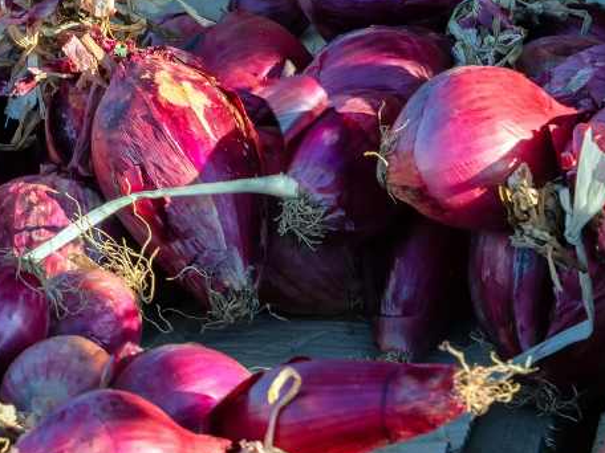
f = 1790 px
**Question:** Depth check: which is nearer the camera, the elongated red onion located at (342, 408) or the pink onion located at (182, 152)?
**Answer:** the elongated red onion

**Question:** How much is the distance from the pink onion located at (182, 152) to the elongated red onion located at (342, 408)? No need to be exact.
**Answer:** 7 in

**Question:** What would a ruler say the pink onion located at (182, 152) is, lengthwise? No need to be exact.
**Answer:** 5 in

